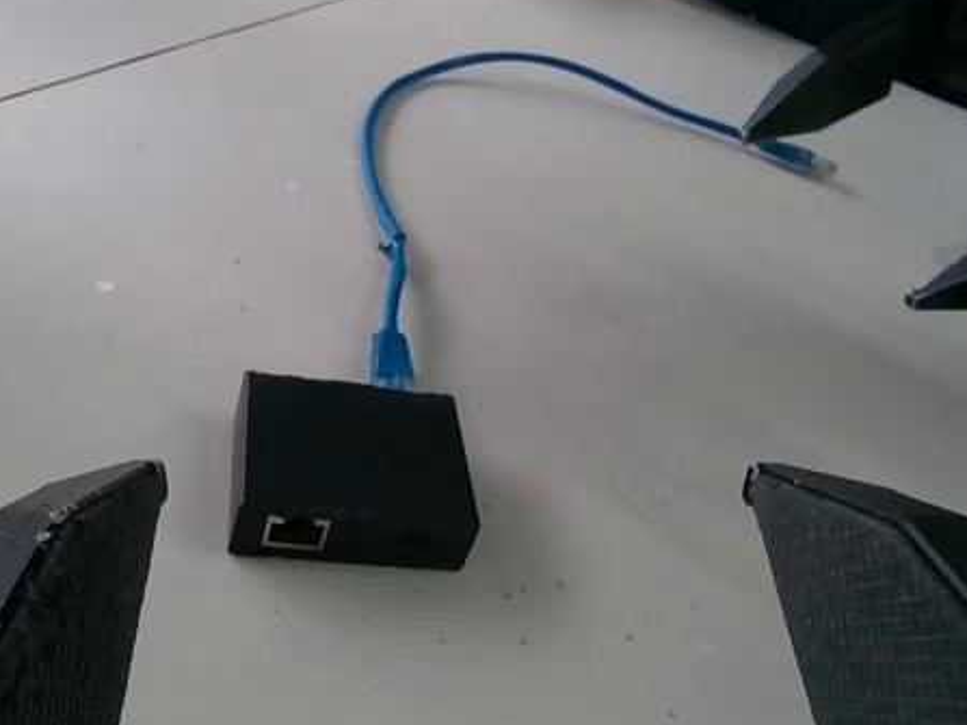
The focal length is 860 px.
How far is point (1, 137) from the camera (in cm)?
29.0
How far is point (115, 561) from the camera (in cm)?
8.6
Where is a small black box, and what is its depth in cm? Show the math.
Location: (351, 472)
Opposite edges: (235, 463), (470, 480)
Size in the image = √((470 − 235)² + (480 − 463)²) = 236 px
True size ≈ 5.6 cm
Distance from the camera = focal length × true size ÷ size in the image = 860 × 5.6 ÷ 236 = 20.4 cm
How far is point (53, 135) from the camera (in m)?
0.299
